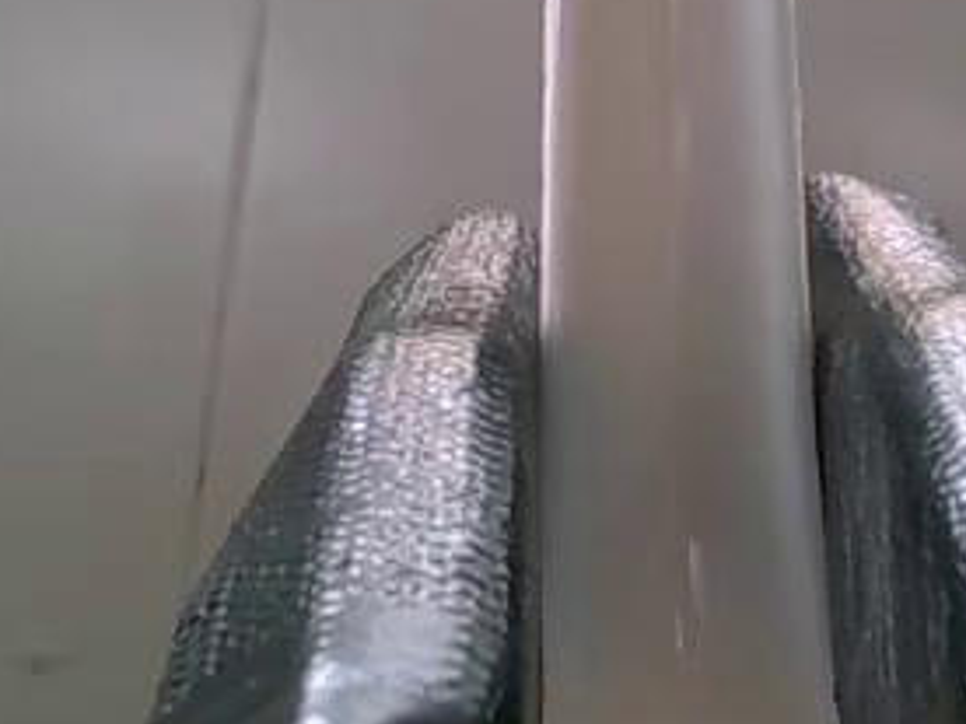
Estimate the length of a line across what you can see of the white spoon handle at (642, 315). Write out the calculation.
Real span ≈ 1.7 cm
Endpoints: (539, 325), (807, 301)
Apparent span = √((807 − 539)² + (325 − 301)²) = 269 px
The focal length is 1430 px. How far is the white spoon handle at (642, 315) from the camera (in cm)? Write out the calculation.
Distance = focal length × real span / apparent span = 1430 × 1.7 / 269 = 9.0 cm
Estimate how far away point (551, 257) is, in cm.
9.0
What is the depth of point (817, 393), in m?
0.090
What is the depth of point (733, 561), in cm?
8.4
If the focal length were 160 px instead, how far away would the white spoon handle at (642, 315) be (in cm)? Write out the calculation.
Distance = focal length × real span / apparent span = 160 × 1.7 / 269 = 1.0 cm
